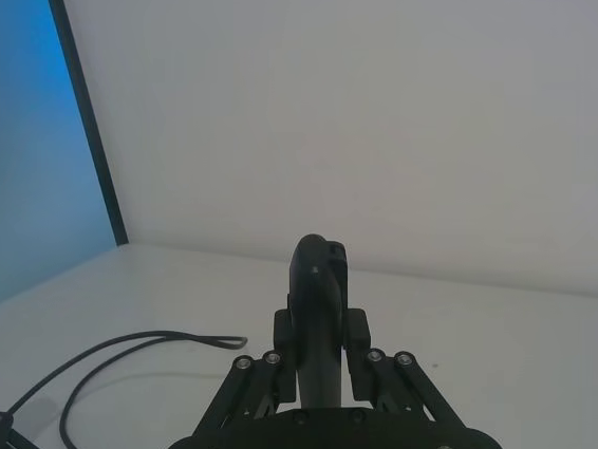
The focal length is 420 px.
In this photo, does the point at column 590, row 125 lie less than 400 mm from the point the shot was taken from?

No

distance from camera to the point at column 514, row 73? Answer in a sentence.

The camera depth at the point at column 514, row 73 is 502 mm.

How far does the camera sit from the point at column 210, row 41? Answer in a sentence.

The depth of the point at column 210, row 41 is 651 mm.

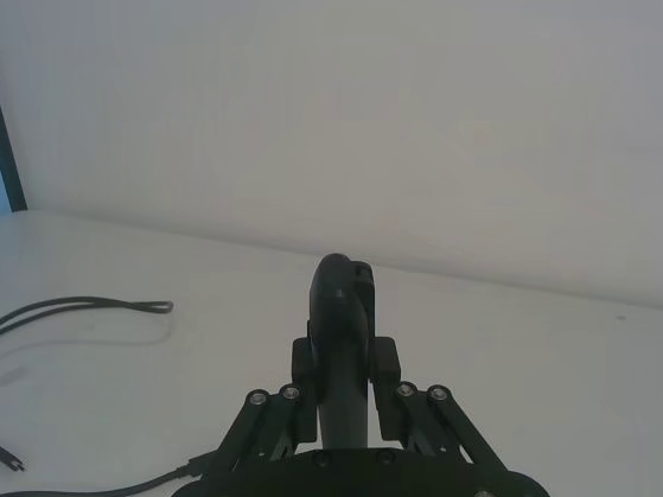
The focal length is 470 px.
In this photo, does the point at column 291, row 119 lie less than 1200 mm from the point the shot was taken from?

Yes

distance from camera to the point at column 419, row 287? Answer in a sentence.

The camera depth at the point at column 419, row 287 is 589 mm.

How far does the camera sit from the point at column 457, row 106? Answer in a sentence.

The depth of the point at column 457, row 106 is 565 mm.

